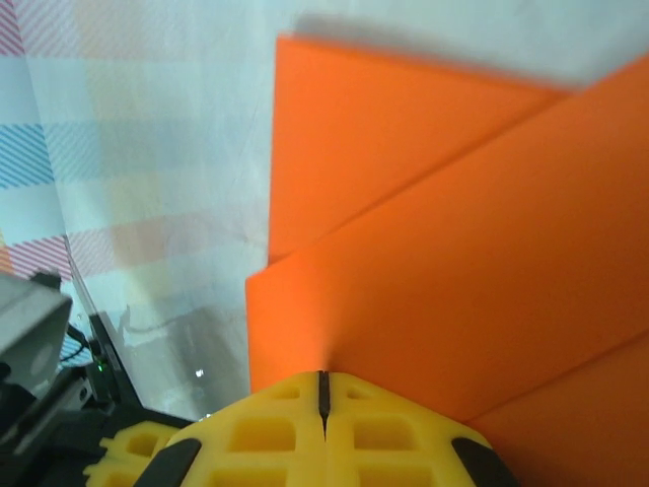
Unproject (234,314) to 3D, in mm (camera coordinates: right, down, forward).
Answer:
(-29, 24, 138)

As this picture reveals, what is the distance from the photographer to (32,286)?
12.3 centimetres

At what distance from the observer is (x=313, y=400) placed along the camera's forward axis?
0.076m

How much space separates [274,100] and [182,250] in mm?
99

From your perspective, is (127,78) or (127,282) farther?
(127,282)

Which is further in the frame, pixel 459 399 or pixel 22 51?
pixel 22 51

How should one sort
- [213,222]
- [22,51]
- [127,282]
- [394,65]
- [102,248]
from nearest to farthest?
[394,65] < [213,222] < [127,282] < [102,248] < [22,51]

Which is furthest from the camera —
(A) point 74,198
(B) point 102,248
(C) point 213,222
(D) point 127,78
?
(A) point 74,198

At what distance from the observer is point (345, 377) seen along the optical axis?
0.281 feet

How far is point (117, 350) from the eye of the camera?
424 mm

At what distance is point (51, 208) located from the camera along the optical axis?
59.7 cm

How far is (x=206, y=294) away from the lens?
156 millimetres

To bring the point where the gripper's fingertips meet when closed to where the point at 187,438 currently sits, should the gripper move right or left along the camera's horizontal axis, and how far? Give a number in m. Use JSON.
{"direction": "left", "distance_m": 0.023}

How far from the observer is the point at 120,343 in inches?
15.42

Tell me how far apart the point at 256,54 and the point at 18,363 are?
0.110m

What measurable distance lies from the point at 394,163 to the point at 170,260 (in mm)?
145

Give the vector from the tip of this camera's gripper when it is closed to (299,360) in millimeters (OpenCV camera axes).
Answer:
(-7, -4, 14)

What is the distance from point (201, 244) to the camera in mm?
148

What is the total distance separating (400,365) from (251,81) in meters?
0.073

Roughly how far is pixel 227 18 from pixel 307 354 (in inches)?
3.41

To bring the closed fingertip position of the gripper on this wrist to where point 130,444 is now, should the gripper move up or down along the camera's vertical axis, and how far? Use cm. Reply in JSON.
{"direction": "down", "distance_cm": 3.9}

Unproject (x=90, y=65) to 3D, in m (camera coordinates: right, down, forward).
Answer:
(-0.129, -0.101, 0.222)

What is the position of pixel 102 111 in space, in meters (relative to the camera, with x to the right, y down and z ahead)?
(-0.123, -0.076, 0.225)

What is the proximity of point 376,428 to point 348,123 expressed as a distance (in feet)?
0.181

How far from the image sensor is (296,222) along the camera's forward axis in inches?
3.64

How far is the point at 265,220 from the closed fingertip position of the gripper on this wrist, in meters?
0.046

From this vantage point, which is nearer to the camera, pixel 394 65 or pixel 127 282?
pixel 394 65
